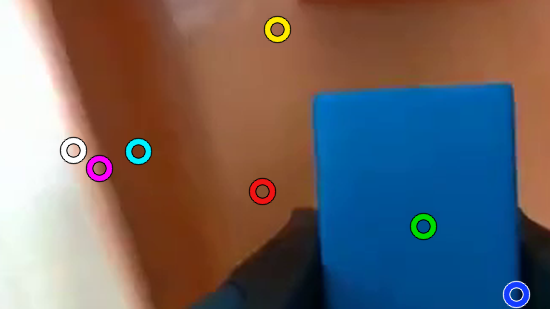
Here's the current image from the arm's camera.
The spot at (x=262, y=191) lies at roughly 149 mm from the camera.
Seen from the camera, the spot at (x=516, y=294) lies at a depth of 80 mm.
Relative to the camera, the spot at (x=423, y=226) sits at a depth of 78 mm.
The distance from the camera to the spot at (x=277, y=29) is 143 mm.
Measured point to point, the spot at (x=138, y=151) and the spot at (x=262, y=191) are 33 mm apart.
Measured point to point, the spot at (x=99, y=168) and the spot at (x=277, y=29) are 56 mm apart.
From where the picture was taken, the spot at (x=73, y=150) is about 145 mm away.
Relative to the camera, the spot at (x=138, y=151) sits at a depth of 144 mm.
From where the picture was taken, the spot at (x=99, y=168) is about 144 mm away.
